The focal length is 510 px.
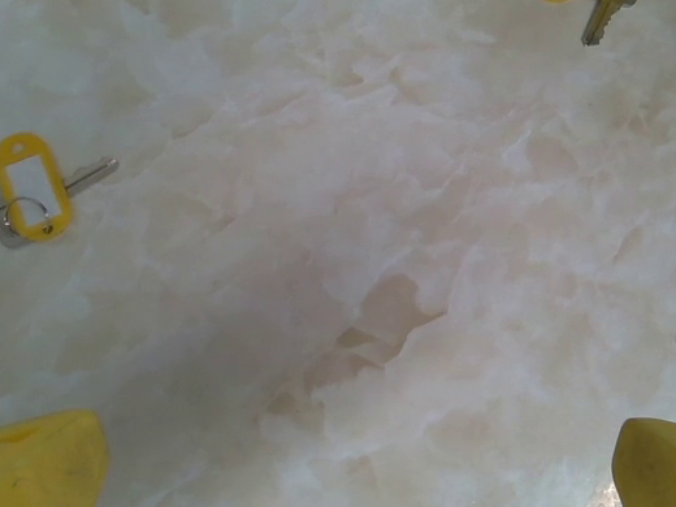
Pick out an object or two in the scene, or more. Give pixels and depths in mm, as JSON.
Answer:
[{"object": "marble table", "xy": [378, 264], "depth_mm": 211}, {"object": "loose yellow-tagged key", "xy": [34, 186], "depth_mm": 207}]

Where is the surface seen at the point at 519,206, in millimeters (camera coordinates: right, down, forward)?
(80, -21, 222)

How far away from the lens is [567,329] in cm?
20.8

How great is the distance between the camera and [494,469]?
192mm

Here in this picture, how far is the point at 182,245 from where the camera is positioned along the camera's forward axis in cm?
20.8

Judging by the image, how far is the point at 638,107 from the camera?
239 millimetres

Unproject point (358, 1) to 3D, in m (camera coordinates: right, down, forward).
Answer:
(0.010, -0.121, 0.244)

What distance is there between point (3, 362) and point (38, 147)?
0.086 meters

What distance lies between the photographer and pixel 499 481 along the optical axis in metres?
0.191

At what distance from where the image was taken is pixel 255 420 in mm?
192

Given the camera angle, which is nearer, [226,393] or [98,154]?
[226,393]

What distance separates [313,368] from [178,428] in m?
0.054

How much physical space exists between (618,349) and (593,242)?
46 millimetres

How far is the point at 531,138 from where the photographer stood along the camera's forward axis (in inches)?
9.08

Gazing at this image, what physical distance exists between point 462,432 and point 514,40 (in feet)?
0.600

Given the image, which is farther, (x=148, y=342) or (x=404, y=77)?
(x=404, y=77)

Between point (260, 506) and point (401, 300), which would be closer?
point (260, 506)

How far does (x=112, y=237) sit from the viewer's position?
0.207 metres
